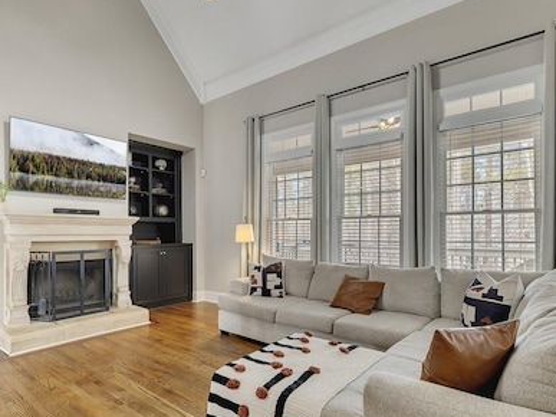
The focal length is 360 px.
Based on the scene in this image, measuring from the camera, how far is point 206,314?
5.17m

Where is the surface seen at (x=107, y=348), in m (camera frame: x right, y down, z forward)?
(-1.85, 1.51, 3.51)

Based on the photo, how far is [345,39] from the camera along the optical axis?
493 cm

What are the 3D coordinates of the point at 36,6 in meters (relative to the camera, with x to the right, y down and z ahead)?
(-2.99, -2.48, 4.20)

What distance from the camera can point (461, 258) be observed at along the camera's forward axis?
4115 mm

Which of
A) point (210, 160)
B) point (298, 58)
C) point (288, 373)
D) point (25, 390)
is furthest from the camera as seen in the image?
point (210, 160)

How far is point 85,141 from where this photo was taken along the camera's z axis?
4.49m

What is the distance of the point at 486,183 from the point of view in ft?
13.3

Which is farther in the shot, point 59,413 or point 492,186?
point 492,186

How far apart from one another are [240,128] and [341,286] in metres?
3.21

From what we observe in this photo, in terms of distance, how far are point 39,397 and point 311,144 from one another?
432 cm

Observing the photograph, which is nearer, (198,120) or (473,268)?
(473,268)

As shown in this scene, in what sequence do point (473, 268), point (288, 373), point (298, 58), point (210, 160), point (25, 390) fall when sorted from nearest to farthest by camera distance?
point (288, 373) → point (25, 390) → point (473, 268) → point (298, 58) → point (210, 160)

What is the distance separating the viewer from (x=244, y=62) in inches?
227

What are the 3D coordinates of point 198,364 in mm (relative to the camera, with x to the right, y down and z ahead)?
(-758, 1471, 3183)

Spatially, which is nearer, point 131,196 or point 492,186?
point 492,186

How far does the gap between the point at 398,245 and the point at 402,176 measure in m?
0.81

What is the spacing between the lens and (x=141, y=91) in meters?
5.37

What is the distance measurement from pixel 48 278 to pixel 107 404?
231 cm

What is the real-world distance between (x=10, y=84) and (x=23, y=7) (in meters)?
0.97

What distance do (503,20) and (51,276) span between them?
558 centimetres

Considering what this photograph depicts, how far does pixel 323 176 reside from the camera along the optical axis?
16.3 feet

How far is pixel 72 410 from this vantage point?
7.34 feet
